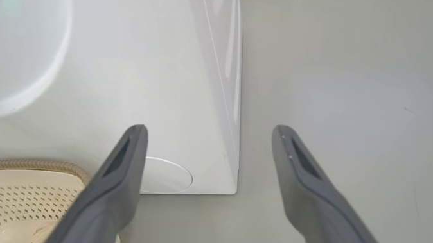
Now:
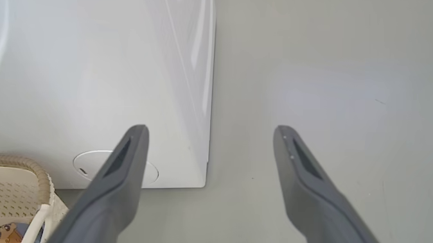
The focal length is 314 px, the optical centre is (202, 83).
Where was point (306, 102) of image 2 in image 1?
[336, 111]
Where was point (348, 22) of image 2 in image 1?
[376, 32]
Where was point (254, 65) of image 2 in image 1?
[282, 75]
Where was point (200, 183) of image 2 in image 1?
[232, 190]
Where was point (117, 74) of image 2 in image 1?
[162, 84]
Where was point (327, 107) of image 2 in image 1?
[358, 116]
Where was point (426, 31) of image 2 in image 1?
out of view
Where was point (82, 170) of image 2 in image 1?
hidden
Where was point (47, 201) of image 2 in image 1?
hidden
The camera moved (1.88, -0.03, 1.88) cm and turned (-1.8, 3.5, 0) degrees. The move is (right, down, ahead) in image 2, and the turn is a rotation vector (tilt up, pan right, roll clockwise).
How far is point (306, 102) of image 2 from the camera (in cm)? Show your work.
Same point in image 1: (336, 111)
Lens distortion: small
With the camera's turn undone = (336, 111) rotated by (1.8, -3.5, 0) degrees = (314, 101)
Parallax in x = 314 - 306 = 8 px, too small to triangulate
Estimated depth ≈ 52.1 cm
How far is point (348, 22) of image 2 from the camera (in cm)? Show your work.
Same point in image 1: (376, 32)
Lens distortion: small
With the camera's turn undone = (376, 32) rotated by (1.8, -3.5, 0) degrees = (353, 24)
Parallax in x = 353 - 348 = 5 px, too small to triangulate
Estimated depth ≈ 63.3 cm
